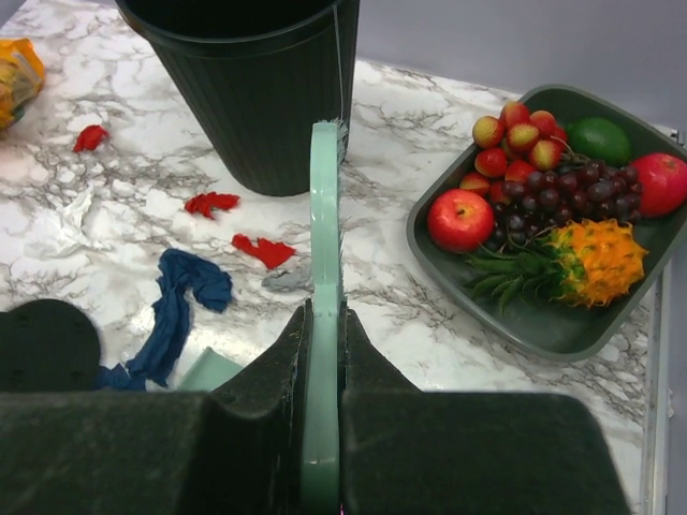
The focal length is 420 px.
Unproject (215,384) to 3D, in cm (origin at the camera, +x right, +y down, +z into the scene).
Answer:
(-15.2, 14.5, 48.8)

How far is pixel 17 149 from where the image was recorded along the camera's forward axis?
634mm

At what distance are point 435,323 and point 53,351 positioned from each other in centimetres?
39.6

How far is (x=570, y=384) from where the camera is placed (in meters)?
0.480

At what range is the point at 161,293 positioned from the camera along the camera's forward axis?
1.759ft

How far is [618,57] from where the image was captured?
556mm

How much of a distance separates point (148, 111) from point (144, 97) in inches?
1.27

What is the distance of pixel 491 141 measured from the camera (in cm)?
51.2

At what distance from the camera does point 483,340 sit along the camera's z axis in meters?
0.503

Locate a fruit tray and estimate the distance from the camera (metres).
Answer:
(537,333), 0.495 metres

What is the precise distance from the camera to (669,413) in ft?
1.547

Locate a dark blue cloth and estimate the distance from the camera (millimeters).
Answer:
[177,300], 513 millimeters

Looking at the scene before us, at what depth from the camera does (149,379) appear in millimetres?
474

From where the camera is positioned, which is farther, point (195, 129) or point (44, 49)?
point (44, 49)

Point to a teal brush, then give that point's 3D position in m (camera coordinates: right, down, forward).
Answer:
(325, 215), at (-0.007, -0.016, 0.149)

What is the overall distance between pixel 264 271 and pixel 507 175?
330 millimetres

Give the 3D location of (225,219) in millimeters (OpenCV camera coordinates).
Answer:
(-165, -55, 576)

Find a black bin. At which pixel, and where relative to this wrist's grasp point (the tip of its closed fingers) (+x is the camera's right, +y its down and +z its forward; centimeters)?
(247, 86), offset (-8.3, -17.6, 23.0)

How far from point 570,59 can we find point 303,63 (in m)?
0.419

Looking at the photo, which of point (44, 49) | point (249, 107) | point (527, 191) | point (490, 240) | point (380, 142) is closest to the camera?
point (249, 107)

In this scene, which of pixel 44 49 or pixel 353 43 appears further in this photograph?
pixel 44 49
